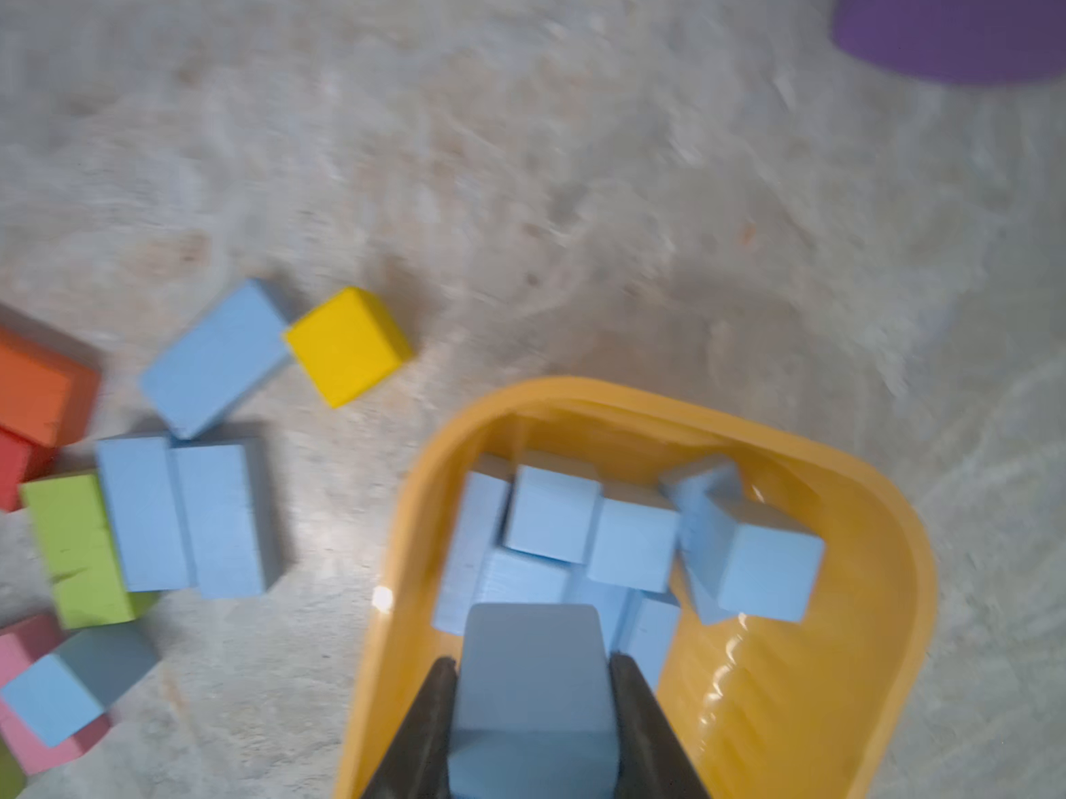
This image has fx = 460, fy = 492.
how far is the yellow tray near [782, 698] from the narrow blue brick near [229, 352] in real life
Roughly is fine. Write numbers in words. twenty-five centimetres
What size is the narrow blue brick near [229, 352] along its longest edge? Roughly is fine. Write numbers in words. six centimetres
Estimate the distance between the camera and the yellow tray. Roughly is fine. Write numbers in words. eighteen centimetres
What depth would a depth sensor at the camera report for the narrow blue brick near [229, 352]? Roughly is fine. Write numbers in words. eighteen centimetres
